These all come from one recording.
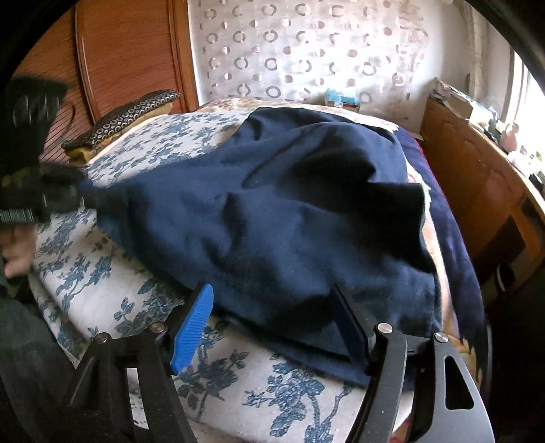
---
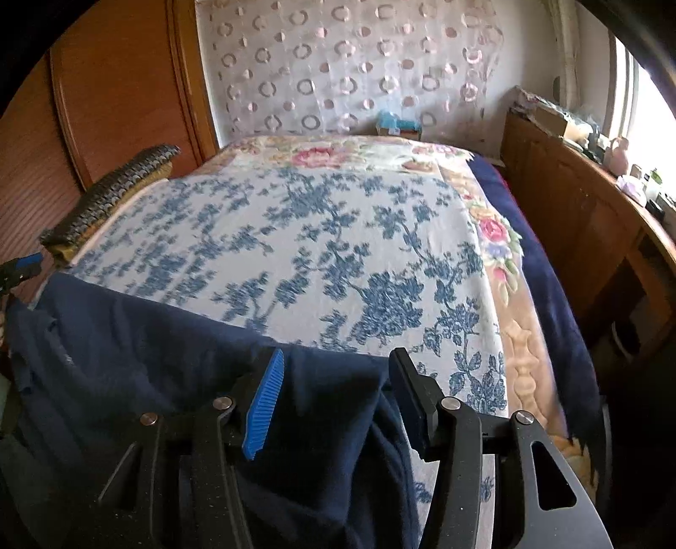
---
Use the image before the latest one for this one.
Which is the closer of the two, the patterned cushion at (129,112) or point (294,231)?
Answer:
point (294,231)
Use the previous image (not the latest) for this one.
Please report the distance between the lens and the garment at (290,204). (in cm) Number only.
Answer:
18.1
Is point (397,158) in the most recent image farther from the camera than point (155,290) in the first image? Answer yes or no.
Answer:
Yes
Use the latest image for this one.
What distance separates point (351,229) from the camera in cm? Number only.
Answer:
24.3
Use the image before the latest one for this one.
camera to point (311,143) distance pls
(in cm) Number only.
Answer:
22.4
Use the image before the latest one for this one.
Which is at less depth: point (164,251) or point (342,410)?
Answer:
point (342,410)
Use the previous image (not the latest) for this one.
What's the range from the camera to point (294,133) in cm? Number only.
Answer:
24.1
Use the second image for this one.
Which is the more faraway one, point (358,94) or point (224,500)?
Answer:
point (358,94)
